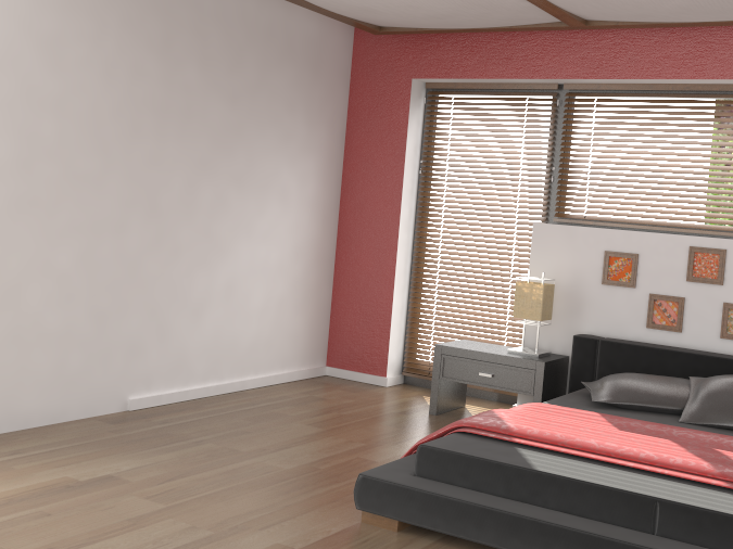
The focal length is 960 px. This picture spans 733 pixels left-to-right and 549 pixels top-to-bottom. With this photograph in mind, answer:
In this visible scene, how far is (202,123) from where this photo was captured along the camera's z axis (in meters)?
5.49

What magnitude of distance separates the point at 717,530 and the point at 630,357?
7.61ft

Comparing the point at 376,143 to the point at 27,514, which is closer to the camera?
the point at 27,514

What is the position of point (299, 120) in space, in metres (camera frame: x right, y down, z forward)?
(-0.44, -1.01, 6.27)

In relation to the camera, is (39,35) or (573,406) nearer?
(39,35)

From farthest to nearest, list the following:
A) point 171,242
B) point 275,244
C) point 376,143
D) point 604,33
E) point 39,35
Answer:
1. point 376,143
2. point 275,244
3. point 604,33
4. point 171,242
5. point 39,35

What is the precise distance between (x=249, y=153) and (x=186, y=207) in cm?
63

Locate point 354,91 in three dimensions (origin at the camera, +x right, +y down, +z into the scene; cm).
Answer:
(-8, -128, 671)

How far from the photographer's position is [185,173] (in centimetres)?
542

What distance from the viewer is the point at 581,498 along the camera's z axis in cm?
340

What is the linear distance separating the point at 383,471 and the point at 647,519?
101 cm

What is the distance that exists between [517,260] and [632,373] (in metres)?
1.46

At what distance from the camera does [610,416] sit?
14.5 ft

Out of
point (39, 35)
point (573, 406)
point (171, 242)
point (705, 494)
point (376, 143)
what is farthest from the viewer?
point (376, 143)

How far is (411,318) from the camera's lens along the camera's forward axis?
6.71m

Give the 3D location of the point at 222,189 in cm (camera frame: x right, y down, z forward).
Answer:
(-86, -51, 570)

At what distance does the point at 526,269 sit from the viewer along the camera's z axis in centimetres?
631

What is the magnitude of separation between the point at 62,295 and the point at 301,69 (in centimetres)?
231

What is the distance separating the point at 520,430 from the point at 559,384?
1.82m

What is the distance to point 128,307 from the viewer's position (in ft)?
17.0

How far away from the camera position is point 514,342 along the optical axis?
20.6ft

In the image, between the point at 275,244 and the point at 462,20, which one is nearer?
the point at 462,20

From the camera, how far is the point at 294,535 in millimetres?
3518
